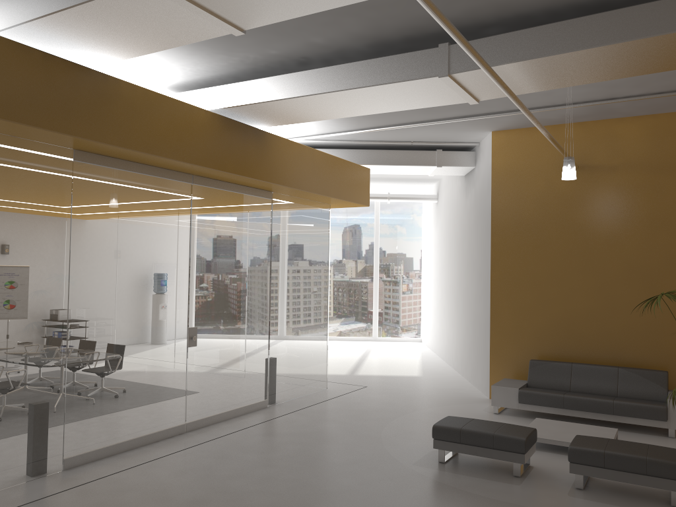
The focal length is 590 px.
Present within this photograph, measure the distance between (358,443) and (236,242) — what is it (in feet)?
10.5

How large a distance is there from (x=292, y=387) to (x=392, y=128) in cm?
453

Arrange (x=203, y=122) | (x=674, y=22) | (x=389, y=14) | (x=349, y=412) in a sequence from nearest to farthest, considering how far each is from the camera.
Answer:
(x=674, y=22) < (x=389, y=14) < (x=203, y=122) < (x=349, y=412)

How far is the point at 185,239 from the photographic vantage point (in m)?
7.43

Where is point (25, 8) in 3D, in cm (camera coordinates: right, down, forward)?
(-263, -206, 492)

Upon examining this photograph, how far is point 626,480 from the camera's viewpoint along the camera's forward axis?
5437 mm

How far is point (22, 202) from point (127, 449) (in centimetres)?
297

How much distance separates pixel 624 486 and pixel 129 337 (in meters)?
5.44

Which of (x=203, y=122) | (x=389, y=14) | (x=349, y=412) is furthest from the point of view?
(x=349, y=412)

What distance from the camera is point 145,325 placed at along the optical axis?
687cm

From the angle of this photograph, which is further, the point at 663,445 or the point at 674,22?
the point at 663,445

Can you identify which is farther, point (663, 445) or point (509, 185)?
point (509, 185)

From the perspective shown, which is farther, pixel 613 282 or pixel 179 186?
pixel 613 282

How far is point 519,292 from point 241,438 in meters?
5.07

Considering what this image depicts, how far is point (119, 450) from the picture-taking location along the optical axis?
21.4ft

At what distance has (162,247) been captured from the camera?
7.10 meters

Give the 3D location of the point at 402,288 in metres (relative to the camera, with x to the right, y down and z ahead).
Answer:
(1.97, 1.08, 17.91)

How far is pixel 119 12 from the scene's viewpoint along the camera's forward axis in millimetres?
4683

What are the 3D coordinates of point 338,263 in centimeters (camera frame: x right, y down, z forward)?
(3, 29, 1794)

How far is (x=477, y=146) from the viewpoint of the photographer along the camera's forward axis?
10.9 meters

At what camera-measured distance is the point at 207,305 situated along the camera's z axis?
25.5 feet

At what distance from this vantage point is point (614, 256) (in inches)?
350

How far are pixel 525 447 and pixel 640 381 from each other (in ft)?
11.1
